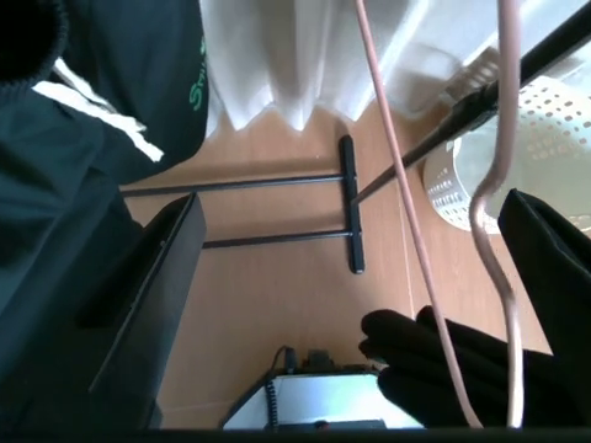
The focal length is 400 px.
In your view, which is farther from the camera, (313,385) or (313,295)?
(313,295)

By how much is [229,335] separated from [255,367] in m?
0.116

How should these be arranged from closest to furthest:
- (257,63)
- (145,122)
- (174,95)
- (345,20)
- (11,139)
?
(11,139)
(145,122)
(174,95)
(345,20)
(257,63)

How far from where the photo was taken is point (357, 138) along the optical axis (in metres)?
1.224

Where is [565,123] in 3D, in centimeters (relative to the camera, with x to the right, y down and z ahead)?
(70.2, -25.5, 98.9)

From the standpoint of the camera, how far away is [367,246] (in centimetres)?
118.9

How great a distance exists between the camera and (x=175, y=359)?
3.749 feet

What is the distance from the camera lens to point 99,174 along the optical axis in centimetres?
37.6

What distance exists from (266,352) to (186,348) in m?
0.222

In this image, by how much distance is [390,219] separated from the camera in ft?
3.933

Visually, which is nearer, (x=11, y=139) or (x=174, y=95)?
(x=11, y=139)

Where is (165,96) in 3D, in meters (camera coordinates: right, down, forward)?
(-0.131, -0.128, 0.423)

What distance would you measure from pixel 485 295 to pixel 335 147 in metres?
0.640

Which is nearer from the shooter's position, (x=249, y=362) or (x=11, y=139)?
(x=11, y=139)

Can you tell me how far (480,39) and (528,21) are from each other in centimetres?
11.0

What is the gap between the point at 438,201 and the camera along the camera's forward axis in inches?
43.60

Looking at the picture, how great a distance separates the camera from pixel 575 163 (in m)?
1.003

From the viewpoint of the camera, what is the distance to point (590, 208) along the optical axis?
920 millimetres

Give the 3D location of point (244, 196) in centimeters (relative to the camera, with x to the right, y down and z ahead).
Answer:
(-14.5, -7.4, 119.6)

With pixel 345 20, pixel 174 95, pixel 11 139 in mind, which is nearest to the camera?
pixel 11 139

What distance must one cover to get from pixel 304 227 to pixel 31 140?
96.2 cm

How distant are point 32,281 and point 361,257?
0.938 m

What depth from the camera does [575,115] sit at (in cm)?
95.2
